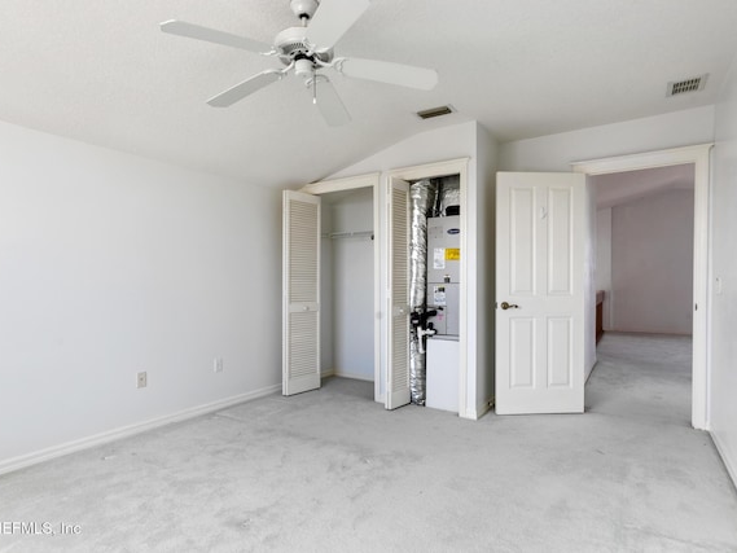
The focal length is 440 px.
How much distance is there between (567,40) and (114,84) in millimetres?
2554

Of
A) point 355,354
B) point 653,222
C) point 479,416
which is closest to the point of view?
point 479,416

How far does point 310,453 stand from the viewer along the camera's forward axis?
9.44ft

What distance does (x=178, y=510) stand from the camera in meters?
2.16

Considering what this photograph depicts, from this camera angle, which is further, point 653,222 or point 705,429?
point 653,222

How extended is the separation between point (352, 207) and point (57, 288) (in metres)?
3.22

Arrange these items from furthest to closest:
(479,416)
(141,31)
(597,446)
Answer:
(479,416)
(597,446)
(141,31)

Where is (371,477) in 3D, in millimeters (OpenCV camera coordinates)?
(12, 1148, 2545)

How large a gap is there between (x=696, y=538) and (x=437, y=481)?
3.83 ft

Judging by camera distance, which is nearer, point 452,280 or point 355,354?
point 452,280

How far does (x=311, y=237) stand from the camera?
461cm

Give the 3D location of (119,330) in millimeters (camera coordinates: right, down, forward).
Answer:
(-1816, 397, 3181)

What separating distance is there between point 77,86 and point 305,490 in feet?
8.44

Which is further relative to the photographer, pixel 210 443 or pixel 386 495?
pixel 210 443

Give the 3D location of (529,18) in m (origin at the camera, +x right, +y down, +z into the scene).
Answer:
(0.81, -1.30, 2.27)

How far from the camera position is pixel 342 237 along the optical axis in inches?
211

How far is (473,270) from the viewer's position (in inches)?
147

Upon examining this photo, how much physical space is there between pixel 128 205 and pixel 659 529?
12.2 feet

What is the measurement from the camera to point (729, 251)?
2789 mm

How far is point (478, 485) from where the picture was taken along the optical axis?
247 cm

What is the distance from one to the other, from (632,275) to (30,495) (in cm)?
1048

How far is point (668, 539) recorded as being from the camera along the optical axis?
1.98 m

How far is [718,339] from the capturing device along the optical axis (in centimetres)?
313
